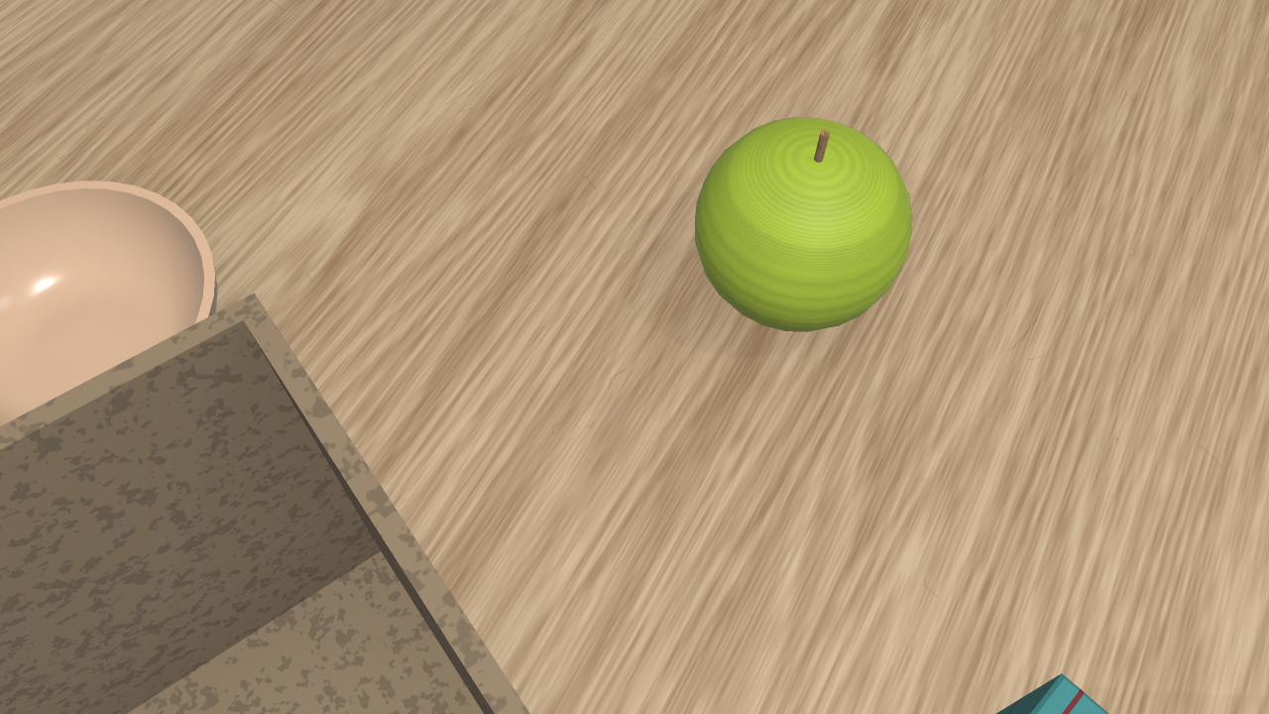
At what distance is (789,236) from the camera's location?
0.270 meters

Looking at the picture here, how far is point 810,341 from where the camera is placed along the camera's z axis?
0.313 m

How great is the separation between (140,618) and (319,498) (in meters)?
0.045

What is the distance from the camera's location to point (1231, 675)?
0.263m

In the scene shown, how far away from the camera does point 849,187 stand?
0.271 meters

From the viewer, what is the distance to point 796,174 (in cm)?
27.2

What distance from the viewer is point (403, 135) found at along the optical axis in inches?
13.92

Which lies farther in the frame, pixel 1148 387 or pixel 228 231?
pixel 228 231

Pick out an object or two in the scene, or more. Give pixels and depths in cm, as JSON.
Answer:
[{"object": "bowl", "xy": [92, 285], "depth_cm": 31.4}]

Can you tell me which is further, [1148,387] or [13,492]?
[1148,387]

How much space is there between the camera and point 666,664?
0.262 m

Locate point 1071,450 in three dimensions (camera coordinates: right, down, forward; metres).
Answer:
(0.128, 0.028, 0.295)

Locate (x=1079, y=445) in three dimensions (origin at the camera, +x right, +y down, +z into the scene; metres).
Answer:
(0.131, 0.026, 0.296)

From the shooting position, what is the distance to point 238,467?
8.02 inches

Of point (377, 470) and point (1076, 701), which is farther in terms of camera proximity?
point (377, 470)

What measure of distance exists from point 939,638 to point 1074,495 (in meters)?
0.061

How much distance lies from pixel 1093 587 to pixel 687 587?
111mm

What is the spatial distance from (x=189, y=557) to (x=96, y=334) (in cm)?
12.2
